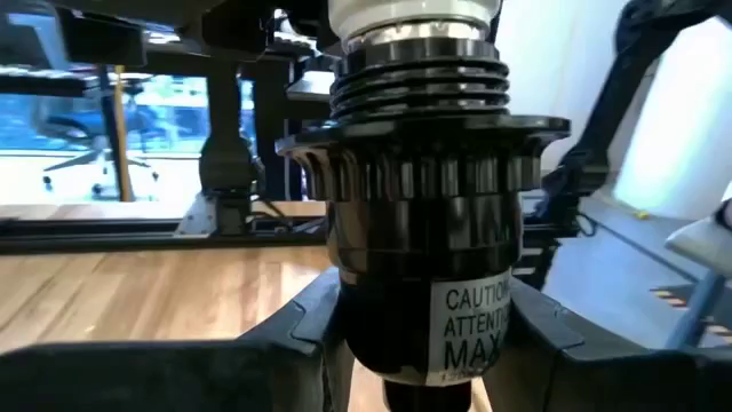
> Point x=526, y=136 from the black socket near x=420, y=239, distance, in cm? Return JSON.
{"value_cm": 2.5}
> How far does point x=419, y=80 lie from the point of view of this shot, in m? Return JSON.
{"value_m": 0.064}
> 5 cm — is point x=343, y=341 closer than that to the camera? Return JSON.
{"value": false}
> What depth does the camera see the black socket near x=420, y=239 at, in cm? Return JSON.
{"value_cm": 6.5}
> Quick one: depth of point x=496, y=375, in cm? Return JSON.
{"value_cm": 7.7}
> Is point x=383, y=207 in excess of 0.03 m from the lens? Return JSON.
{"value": true}
